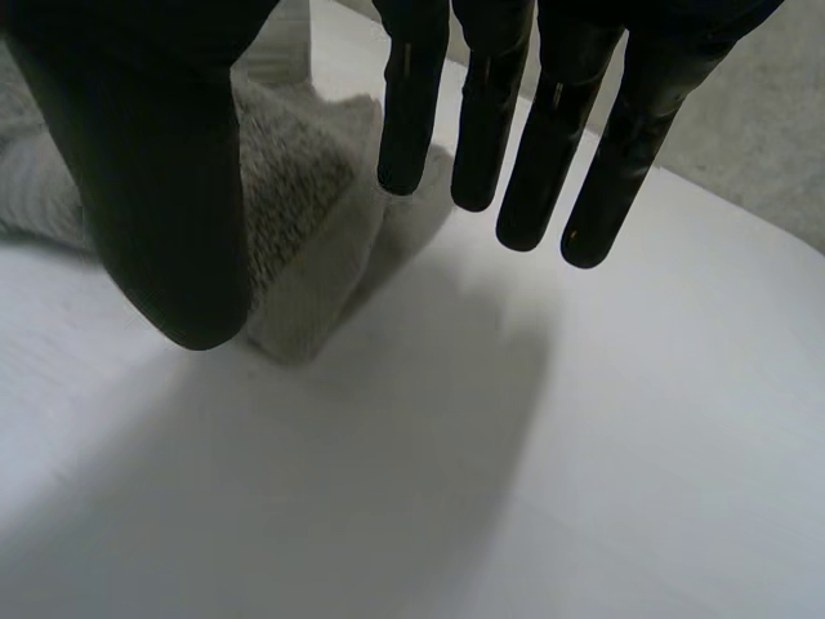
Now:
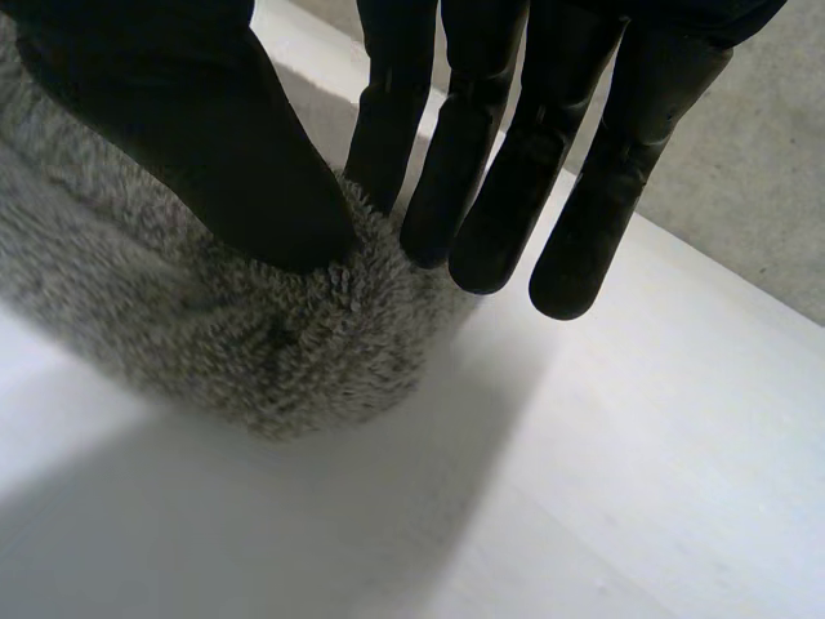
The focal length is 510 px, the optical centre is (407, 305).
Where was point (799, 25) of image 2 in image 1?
out of view
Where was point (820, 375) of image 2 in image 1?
[668, 219]
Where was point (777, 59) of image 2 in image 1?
out of view
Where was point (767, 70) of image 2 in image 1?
out of view
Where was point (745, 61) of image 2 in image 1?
out of view
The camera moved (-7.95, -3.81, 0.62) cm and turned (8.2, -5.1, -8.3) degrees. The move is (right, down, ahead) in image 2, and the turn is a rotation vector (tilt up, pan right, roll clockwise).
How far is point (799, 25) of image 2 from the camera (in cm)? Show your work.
Same point in image 1: out of view, so can't triangulate
Depth ≈ 48.7 cm
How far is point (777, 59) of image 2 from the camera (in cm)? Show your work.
Same point in image 1: out of view, so can't triangulate
Depth ≈ 50.2 cm
